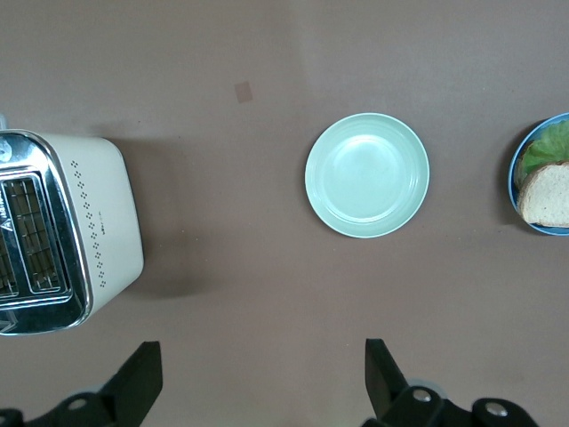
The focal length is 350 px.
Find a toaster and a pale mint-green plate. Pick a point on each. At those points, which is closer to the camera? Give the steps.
Toaster: at (62, 231), depth: about 40.7 cm
Pale mint-green plate: at (366, 174), depth: about 56.7 cm
Depths: 40.7 < 56.7
Closer: toaster
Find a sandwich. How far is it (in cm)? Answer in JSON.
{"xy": [547, 195], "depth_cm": 52.3}
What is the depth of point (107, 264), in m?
0.46
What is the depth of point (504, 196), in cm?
58.1
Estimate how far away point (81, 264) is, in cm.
41.7
